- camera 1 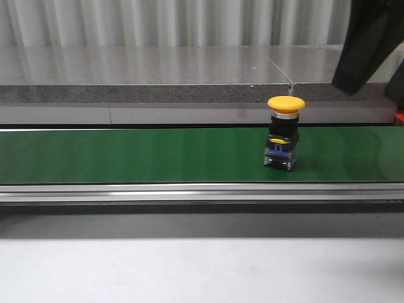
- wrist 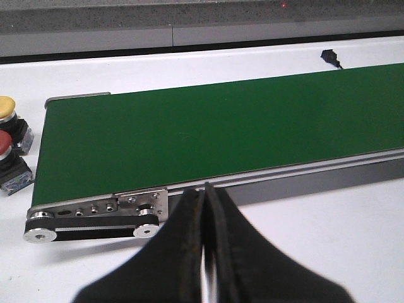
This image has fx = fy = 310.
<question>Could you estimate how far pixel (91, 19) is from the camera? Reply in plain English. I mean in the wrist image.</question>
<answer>That's 20 inches.</answer>
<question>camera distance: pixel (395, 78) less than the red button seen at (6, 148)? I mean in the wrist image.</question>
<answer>No</answer>
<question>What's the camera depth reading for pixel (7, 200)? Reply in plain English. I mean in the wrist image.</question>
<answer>Maybe 15 inches.</answer>
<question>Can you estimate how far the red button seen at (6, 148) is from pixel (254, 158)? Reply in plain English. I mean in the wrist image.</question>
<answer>The distance is about 11 inches.</answer>
